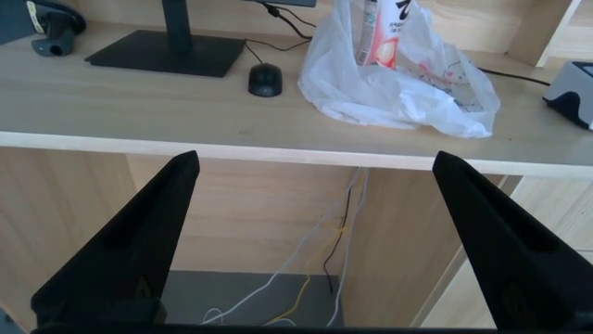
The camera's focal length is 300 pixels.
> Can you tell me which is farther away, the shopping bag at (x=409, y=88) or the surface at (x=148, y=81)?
The surface at (x=148, y=81)
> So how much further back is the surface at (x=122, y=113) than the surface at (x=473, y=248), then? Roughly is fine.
27 cm
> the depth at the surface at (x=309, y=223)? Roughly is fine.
112 cm
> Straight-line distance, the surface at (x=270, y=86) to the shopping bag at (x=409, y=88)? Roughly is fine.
20 cm
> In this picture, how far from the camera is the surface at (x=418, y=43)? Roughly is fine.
55 cm
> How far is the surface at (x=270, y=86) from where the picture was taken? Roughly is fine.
45 cm
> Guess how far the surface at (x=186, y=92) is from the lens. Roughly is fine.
44 cm
